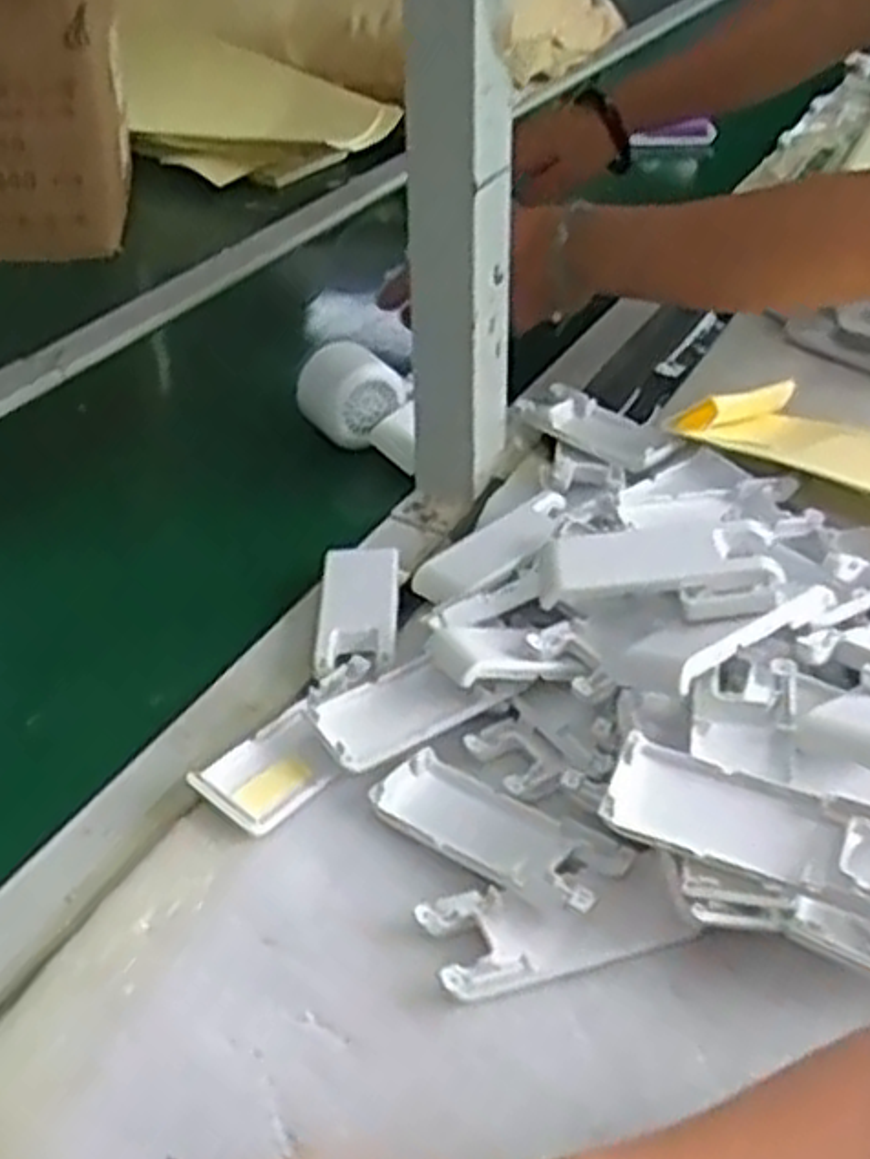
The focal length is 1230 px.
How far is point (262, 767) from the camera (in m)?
0.514
